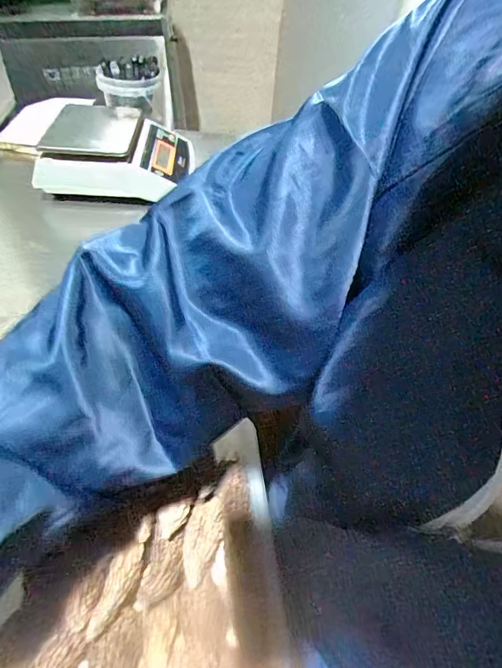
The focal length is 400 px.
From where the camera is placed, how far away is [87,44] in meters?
1.117

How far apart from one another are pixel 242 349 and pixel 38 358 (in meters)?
0.099

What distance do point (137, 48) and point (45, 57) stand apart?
276mm

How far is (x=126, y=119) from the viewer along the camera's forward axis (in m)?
0.729

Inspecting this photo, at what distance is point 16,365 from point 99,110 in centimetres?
67.0

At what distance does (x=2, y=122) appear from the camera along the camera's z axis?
0.899m

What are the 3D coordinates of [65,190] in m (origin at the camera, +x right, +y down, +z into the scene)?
(-0.304, -0.235, 0.655)

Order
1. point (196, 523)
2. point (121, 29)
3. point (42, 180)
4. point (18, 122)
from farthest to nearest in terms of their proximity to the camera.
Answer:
1. point (121, 29)
2. point (18, 122)
3. point (42, 180)
4. point (196, 523)

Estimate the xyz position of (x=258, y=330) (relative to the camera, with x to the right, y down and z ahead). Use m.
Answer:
(0.003, -0.002, 0.197)

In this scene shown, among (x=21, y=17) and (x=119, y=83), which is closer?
(x=119, y=83)

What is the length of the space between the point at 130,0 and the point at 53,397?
136.5 cm

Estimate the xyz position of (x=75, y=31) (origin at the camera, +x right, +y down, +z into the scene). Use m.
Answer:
(-0.504, -0.870, 1.150)

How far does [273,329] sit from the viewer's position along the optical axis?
0.196 meters

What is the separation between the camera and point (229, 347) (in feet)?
0.658

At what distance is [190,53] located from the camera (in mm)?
1498

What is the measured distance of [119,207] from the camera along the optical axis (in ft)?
2.161

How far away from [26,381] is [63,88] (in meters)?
1.379

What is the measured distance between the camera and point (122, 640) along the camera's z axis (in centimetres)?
25.8

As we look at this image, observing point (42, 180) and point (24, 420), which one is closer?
point (24, 420)

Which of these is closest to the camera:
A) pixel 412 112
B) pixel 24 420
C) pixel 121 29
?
pixel 412 112

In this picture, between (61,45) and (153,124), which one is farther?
(61,45)

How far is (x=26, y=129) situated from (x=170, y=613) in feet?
3.394

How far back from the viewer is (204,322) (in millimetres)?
196
